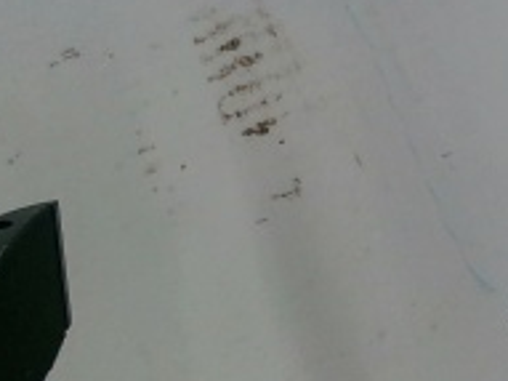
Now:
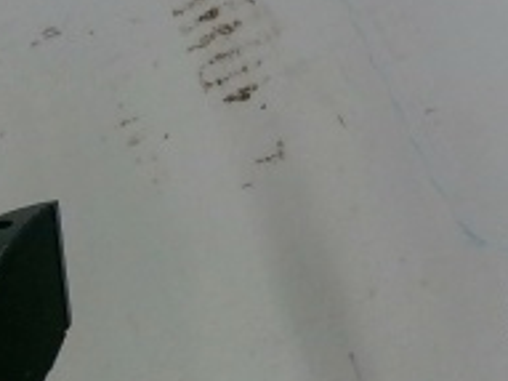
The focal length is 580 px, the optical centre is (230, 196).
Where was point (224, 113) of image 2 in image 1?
[242, 146]
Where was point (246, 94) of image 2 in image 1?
[264, 128]
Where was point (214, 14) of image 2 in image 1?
[235, 45]
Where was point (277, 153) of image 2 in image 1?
[294, 190]
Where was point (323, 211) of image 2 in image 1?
[336, 251]
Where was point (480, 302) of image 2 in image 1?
[487, 349]
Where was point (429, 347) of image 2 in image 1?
out of view
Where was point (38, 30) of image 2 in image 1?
[57, 50]
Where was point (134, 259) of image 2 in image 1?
[147, 290]
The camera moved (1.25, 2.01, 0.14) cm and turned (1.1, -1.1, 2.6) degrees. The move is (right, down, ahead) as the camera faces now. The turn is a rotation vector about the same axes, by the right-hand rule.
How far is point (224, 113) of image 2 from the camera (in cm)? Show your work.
Match in image 1: (242, 146)
Lens distortion: small
Without the rotation = (242, 146) rotated by (-1.1, 1.1, -2.6) degrees = (251, 156)
Disparity in y = 156 - 113 = 43 px
Pixels from centre = 156 - 196 = -40 px
Depth = (focal length * move down - pixels from centre * move ahead) / disparity = (580 * 2.01 - (-40) * 0.14) / 43 = (1165.8 - (-5.6)) / 43 = 1171.4 / 43 = 27.2 cm
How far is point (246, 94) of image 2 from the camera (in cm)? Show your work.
Match in image 1: (264, 128)
Lens distortion: small
Without the rotation = (264, 128) rotated by (-1.1, 1.1, -2.6) degrees = (272, 137)
Disparity in y = 137 - 94 = 43 px
Pixels from centre = 137 - 196 = -59 px
Depth = (focal length * move down - pixels from centre * move ahead) / disparity = (580 * 2.01 - (-59) * 0.14) / 43 = (1165.8 - (-8.26)) / 43 = 1174.06 / 43 = 27.3 cm
